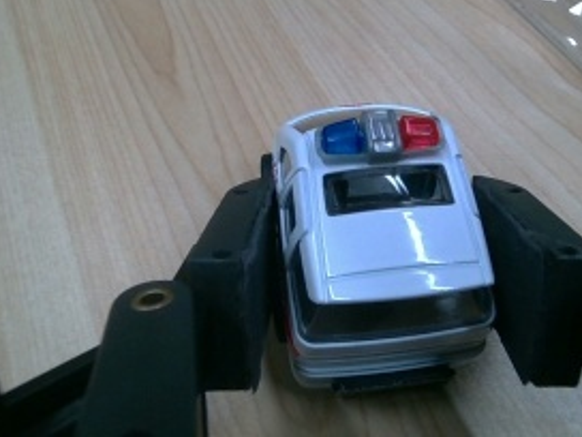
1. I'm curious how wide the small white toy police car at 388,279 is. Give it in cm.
3.2 cm.
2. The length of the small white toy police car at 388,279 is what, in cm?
4.9 cm.
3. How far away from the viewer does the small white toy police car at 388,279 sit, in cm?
6.9 cm.
